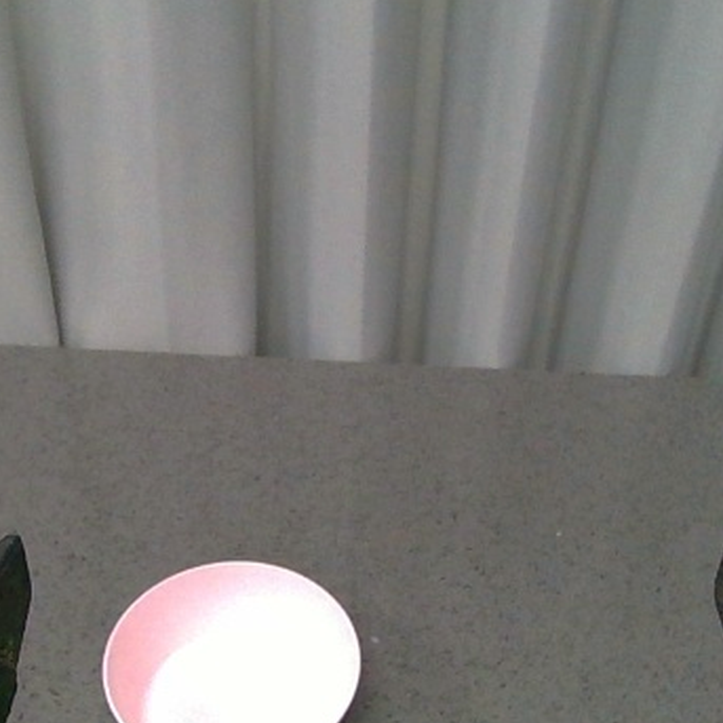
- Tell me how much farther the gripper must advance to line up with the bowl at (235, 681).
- 22.0 centimeters in the pointing direction.
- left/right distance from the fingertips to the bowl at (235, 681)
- Close to 3.6 centimeters to the left.
